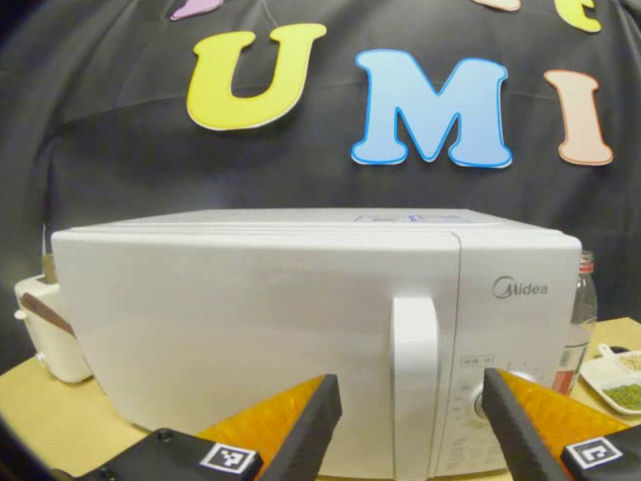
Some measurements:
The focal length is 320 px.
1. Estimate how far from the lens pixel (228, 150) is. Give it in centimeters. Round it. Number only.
66
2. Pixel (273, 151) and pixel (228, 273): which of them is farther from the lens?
pixel (273, 151)
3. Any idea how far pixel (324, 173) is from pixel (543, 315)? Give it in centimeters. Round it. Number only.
56
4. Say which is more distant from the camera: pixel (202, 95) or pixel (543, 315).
pixel (202, 95)
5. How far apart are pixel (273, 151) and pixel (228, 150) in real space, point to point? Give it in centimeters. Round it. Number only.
10
